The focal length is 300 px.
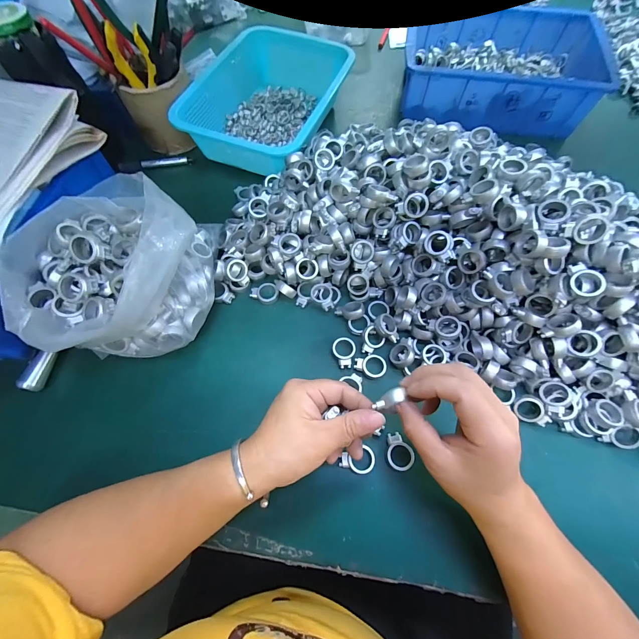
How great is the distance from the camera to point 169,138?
446 mm

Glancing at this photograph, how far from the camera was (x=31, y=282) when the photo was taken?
281 mm

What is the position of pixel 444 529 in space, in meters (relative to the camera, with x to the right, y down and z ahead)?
(0.112, 0.189, 0.269)

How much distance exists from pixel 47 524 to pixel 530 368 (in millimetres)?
437

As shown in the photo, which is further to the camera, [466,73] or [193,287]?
[466,73]

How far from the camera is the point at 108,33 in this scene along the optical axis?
12.87 inches

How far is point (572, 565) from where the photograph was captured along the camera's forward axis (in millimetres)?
212

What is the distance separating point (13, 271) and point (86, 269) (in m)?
0.059

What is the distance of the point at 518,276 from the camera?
0.289m

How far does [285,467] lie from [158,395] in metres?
0.183

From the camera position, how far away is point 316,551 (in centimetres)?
26.6

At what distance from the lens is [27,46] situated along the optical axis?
12.40 inches

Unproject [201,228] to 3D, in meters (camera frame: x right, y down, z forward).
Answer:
(-0.147, -0.113, 0.373)

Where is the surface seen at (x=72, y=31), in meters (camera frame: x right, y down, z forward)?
(-0.329, -0.383, 0.399)

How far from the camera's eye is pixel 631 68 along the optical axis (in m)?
0.530

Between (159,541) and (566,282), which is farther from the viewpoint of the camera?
(566,282)

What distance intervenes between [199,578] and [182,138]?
0.642m

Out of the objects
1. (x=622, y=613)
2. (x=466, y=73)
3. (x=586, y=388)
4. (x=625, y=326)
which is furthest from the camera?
(x=466, y=73)

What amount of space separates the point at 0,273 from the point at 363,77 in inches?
24.76

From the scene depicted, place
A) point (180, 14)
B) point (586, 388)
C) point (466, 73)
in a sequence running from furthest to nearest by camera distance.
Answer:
point (180, 14) → point (466, 73) → point (586, 388)

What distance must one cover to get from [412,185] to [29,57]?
1.428ft

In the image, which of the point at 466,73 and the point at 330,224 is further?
the point at 466,73

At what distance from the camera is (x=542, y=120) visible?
469 mm
